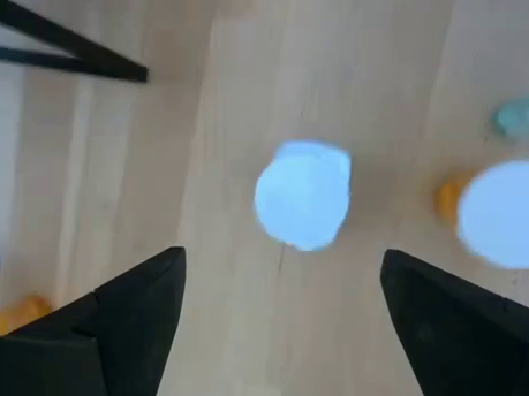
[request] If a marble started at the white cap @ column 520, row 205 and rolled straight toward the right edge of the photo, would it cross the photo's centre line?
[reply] no
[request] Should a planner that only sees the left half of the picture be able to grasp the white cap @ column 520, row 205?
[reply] no
